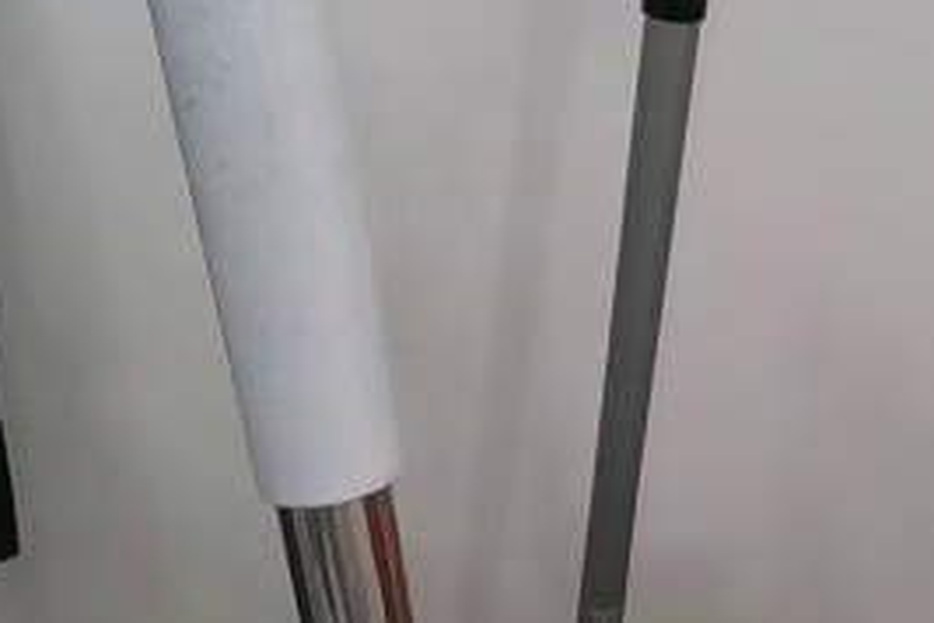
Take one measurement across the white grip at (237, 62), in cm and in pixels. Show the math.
Real size ≈ 1.9 cm
Edges: (165, 79), (329, 42)
Apparent size = √((329 - 165)² + (79 - 42)²) = 168 px
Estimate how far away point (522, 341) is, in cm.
69.1
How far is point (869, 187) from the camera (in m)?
0.66
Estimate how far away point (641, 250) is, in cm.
53.6
